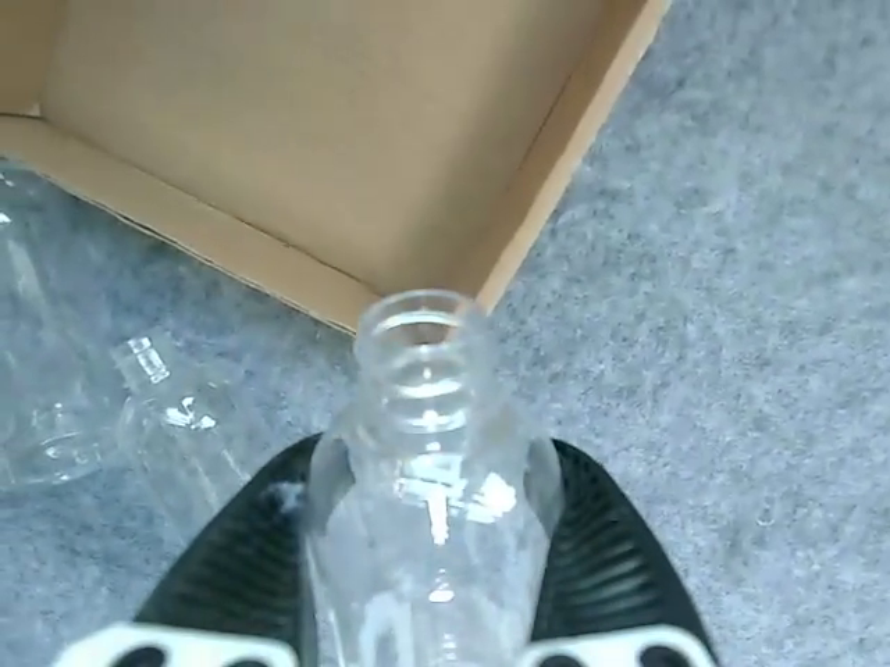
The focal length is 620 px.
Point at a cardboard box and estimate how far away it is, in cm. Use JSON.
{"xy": [280, 125], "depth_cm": 19.4}
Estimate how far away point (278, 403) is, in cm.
22.6
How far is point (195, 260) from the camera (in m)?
0.21
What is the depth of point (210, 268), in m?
0.21
